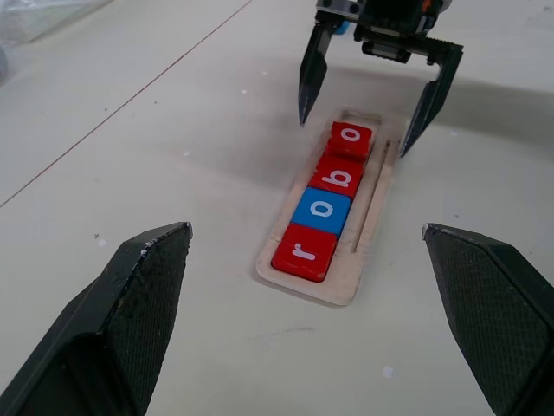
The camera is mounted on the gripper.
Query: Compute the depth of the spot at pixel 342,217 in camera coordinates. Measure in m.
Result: 0.207 m
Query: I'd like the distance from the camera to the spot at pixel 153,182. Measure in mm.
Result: 237 mm
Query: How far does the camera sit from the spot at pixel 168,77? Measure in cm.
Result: 32.2 cm
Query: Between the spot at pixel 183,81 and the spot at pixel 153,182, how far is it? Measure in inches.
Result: 5.0 in
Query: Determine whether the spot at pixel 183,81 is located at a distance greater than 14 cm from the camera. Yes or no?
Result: yes
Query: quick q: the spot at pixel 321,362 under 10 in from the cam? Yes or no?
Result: yes
